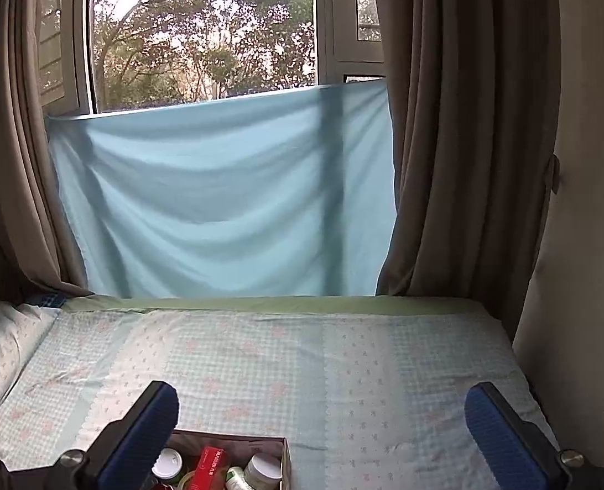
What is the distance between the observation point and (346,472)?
1.791 feet

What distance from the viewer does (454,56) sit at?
0.67 m

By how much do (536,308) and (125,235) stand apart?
1.51 metres

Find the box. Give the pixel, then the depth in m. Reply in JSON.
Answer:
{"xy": [286, 480], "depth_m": 0.467}

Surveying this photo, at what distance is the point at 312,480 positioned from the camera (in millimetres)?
536

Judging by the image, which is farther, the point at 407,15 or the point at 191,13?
the point at 191,13

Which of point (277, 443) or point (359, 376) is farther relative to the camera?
point (359, 376)

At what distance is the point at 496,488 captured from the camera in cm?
44.5

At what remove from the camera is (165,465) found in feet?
1.68

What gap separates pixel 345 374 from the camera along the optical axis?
0.77m

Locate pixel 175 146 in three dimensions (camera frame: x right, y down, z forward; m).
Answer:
(-0.433, -0.349, 1.081)

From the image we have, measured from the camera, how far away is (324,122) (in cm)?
102.0

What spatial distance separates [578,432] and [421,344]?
533 mm

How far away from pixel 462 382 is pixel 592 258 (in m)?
0.47

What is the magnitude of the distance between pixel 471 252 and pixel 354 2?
861mm

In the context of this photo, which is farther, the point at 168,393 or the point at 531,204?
the point at 531,204

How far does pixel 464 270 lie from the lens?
987 millimetres

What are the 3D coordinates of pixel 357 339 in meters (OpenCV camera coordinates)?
(0.146, 0.249, 0.868)
